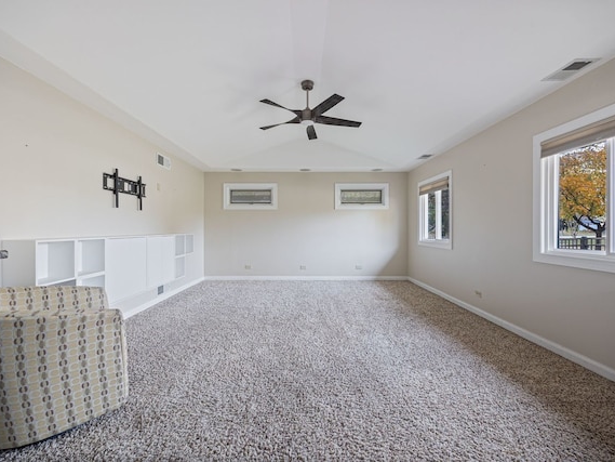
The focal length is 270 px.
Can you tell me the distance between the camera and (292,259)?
6088mm

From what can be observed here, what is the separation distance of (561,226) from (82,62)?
4466 millimetres

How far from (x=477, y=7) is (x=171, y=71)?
8.51 feet

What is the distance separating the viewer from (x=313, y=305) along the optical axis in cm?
407

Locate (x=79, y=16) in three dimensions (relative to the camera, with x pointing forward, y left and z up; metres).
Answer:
(1.87, 1.56, 1.47)

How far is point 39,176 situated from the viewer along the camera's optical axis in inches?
95.6

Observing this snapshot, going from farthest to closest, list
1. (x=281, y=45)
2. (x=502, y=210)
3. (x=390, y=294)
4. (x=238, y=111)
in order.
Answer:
(x=390, y=294) → (x=238, y=111) → (x=502, y=210) → (x=281, y=45)

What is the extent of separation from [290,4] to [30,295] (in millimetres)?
2778

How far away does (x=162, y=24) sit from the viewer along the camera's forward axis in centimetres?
210

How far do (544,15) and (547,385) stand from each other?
2528mm

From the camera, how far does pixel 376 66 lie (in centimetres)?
275

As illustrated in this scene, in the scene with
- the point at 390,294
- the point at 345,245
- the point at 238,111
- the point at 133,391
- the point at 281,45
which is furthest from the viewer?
the point at 345,245

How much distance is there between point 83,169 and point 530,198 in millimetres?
4662

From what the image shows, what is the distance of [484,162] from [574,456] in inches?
121

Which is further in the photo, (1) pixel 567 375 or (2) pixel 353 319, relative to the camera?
(2) pixel 353 319

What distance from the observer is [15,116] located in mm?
2217

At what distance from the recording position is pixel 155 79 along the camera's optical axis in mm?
2687

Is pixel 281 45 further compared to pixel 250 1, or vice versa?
pixel 281 45

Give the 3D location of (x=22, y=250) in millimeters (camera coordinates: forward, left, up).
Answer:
(2141, 2244, -153)

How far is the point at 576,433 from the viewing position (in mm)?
1507

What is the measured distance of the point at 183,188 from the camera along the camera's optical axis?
5.15 metres

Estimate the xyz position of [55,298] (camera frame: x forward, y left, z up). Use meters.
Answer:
(1.86, 1.72, -0.46)

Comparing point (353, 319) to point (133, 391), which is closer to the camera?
point (133, 391)
